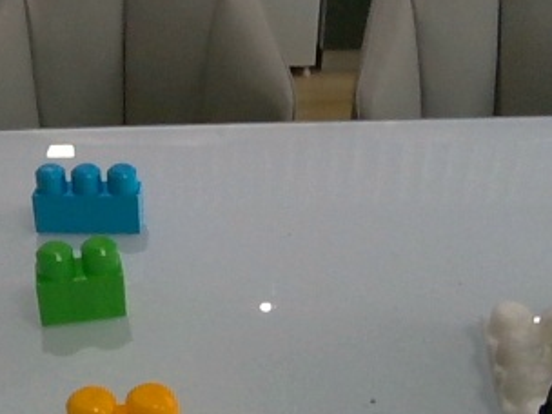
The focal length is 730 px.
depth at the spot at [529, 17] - 108.9 cm
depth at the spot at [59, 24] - 102.0 cm
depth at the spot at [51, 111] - 104.1 cm
